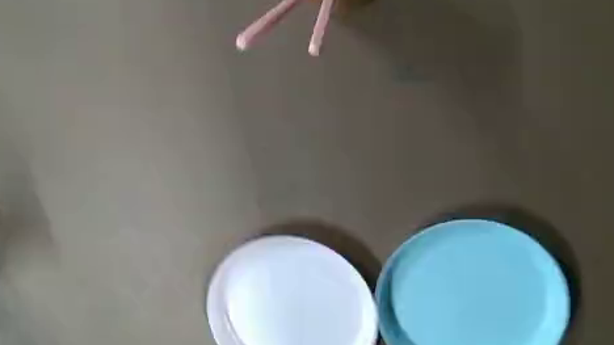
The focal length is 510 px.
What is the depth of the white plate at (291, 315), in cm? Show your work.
Real size ≈ 18.5 cm
Edge pixels: (207, 315), (375, 315)
Size in pixels = 375 - 207 = 168 px
Depth = focal length × real size / size in pixels = 510 × 18.5 / 168 = 56.2 cm
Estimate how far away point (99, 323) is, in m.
0.61
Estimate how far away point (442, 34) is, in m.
0.46
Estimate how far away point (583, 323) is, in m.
0.50
